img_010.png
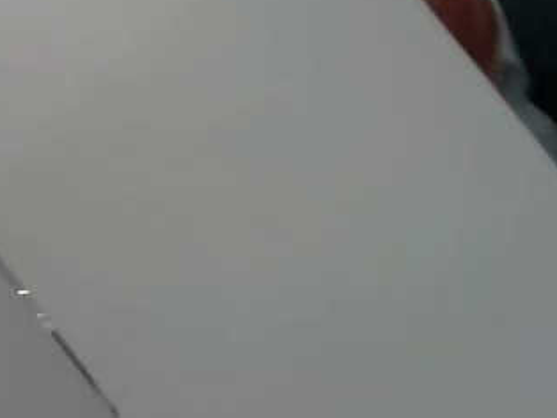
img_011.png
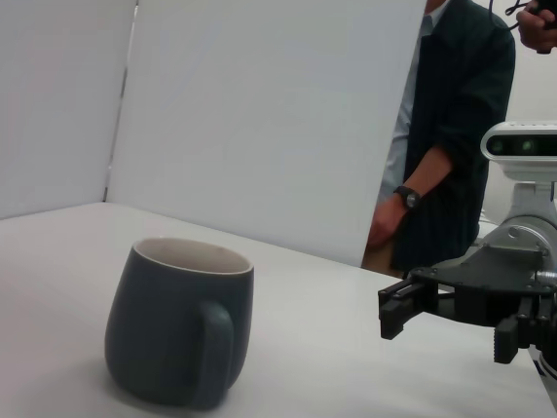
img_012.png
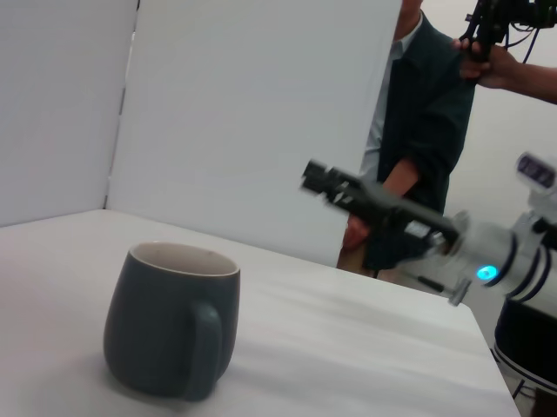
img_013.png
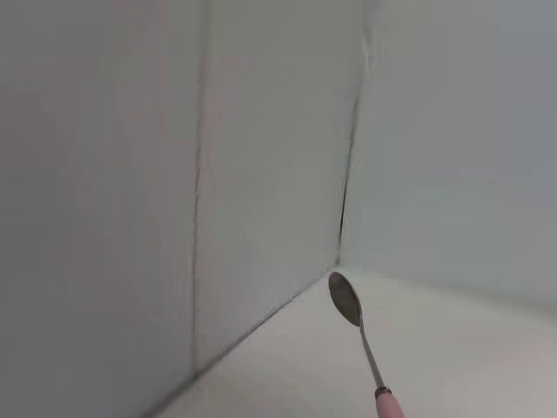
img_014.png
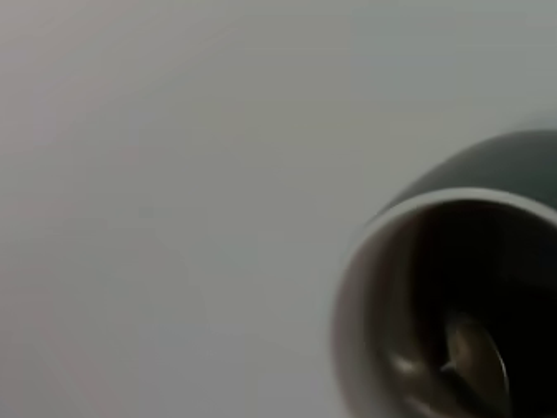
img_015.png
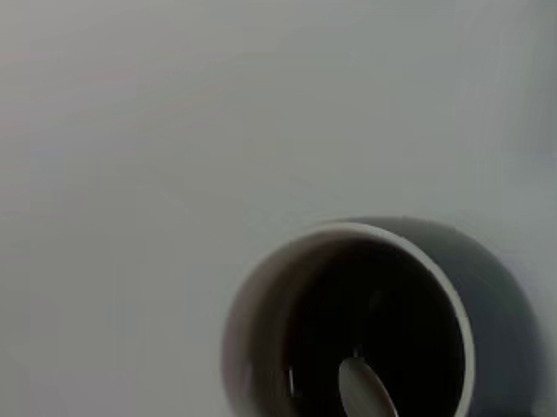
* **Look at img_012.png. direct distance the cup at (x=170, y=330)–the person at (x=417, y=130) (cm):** 122.3
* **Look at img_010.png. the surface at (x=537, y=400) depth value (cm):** 80.6
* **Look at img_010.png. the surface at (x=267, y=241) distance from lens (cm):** 84.0
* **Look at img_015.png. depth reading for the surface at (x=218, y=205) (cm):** 40.2
